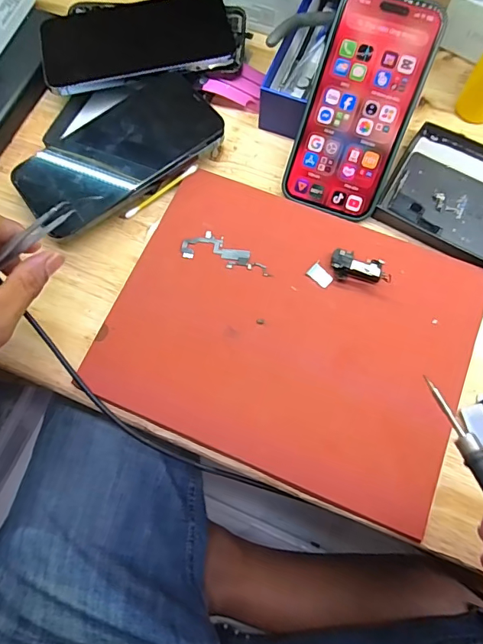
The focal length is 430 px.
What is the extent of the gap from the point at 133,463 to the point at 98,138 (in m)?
0.29

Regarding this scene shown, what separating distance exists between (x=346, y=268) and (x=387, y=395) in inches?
3.71

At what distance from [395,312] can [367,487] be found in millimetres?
122

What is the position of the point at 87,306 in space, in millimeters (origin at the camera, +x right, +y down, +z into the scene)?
(-115, -12, 322)

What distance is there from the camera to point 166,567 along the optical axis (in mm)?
420

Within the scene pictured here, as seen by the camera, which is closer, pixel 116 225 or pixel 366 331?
pixel 366 331

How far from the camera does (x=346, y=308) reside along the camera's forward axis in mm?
315

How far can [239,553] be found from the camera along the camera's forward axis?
487 millimetres

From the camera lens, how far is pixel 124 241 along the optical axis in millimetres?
340

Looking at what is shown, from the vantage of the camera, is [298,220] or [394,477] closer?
[394,477]

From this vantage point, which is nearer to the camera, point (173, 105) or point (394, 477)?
point (394, 477)

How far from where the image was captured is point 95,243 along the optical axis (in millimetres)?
339

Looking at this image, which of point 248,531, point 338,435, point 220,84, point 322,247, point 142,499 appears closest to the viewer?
point 338,435

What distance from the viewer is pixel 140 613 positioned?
1.265 feet

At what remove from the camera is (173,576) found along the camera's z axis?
42.2 cm

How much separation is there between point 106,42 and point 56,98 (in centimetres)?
7.0

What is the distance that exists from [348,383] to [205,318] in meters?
0.11

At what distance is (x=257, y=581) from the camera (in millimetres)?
471

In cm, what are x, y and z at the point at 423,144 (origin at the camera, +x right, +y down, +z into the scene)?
(15.0, -14.8, 35.7)

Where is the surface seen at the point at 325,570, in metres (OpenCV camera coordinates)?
(0.088, 0.262, 0.461)

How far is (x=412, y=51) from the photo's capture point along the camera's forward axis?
294 millimetres

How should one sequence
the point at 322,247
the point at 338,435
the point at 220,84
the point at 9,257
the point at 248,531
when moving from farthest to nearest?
the point at 248,531
the point at 220,84
the point at 322,247
the point at 338,435
the point at 9,257

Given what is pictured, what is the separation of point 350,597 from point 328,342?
299 mm
